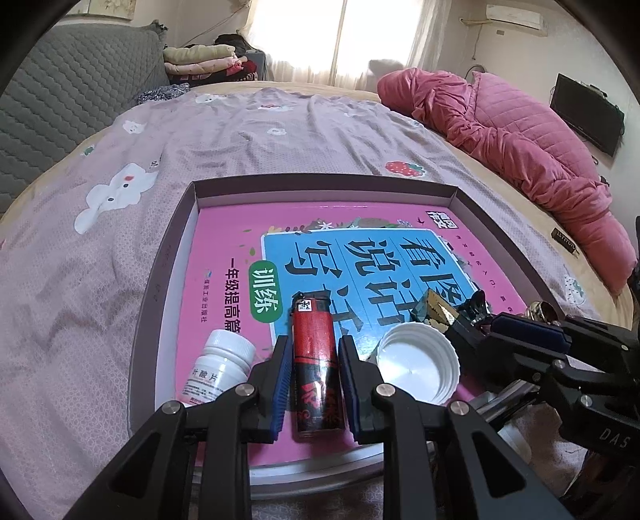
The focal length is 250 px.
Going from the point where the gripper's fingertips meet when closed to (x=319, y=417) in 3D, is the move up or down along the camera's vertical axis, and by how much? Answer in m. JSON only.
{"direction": "down", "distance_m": 0.026}

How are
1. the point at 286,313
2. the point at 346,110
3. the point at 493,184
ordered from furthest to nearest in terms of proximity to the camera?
1. the point at 346,110
2. the point at 493,184
3. the point at 286,313

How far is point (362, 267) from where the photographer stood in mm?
178

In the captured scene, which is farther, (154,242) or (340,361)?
(154,242)

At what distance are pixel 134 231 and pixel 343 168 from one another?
0.262 meters

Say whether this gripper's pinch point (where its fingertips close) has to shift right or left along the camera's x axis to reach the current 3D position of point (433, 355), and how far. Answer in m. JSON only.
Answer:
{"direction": "right", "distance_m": 0.066}

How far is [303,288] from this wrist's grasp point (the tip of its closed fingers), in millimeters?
42

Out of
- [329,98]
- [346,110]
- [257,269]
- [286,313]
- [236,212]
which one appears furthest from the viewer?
[329,98]

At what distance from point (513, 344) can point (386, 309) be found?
85 millimetres

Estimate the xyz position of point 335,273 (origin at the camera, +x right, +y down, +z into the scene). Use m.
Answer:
(0.013, -0.004, 0.171)

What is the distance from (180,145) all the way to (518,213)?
23.35 inches

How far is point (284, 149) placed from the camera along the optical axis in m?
0.325

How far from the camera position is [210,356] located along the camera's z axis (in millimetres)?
96

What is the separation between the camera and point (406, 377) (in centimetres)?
11.6

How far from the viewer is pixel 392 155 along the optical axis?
0.380 m

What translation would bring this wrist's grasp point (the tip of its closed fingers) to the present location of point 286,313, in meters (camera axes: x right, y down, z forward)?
(-0.018, -0.014, 0.015)

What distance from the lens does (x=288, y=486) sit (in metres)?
0.070

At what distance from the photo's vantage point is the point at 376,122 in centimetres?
49.5

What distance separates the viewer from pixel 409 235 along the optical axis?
0.704 feet

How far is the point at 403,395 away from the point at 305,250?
0.435 ft

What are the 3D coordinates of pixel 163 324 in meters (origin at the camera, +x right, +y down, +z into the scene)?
(-0.086, 0.025, 0.116)

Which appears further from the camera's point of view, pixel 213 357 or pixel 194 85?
pixel 194 85

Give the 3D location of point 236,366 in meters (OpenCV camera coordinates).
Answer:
(-0.035, 0.037, 0.096)

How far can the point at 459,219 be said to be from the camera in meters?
0.250

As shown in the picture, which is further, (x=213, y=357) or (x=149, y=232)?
(x=149, y=232)

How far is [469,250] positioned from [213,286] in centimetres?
23.4

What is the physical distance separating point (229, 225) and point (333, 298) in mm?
108
